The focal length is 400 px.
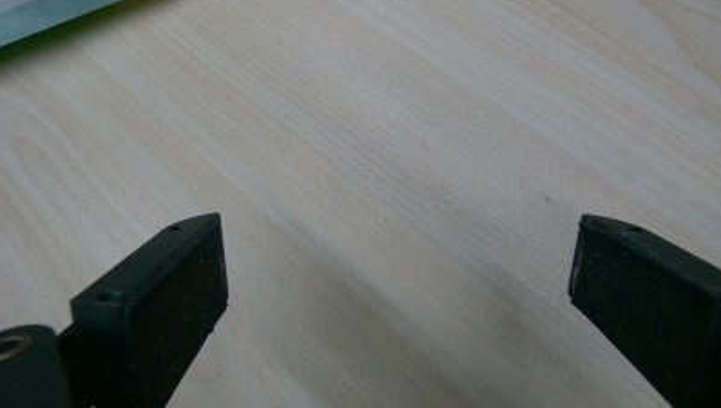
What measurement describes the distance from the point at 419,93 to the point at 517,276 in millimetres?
72

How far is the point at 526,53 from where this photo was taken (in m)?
0.14

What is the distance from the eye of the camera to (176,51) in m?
0.16

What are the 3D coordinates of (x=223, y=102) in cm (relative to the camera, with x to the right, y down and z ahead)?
(-5.2, -3.9, 15.1)

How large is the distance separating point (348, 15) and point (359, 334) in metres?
0.12

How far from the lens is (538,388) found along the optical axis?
113mm

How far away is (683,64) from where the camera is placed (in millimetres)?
135

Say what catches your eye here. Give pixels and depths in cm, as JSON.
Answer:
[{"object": "bag", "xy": [42, 9], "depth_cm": 14.9}]

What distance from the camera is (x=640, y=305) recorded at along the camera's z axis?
7.4cm

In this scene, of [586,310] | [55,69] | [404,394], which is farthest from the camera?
[55,69]

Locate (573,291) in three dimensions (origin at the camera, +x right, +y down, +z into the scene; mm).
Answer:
(51, 21, 94)

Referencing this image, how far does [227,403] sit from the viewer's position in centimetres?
12.1

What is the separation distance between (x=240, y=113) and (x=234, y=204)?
0.117 ft

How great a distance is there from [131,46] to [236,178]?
0.08m

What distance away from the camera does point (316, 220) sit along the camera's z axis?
0.13 m

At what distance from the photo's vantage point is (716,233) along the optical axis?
119mm

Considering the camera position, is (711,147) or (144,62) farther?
(144,62)

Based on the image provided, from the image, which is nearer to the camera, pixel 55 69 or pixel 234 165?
pixel 234 165
